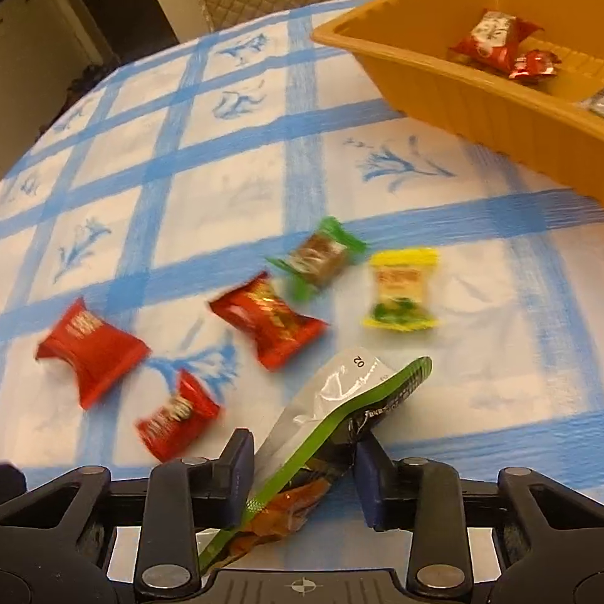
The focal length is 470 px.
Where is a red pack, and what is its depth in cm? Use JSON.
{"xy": [100, 351], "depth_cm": 22.5}
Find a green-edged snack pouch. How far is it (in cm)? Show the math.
Location: (329, 250)
Edges: (290, 276), (350, 234)
Size in the image = √((350 − 290)² + (276 − 234)²) = 73 px
Real size ≈ 3.5 cm
Depth = focal length × real size / size in the image = 470 × 3.5 / 73 = 22.5 cm
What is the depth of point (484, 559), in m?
0.132
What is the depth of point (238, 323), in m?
0.212
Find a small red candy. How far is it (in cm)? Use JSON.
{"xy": [180, 422], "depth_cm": 18.9}
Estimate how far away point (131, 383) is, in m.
0.229
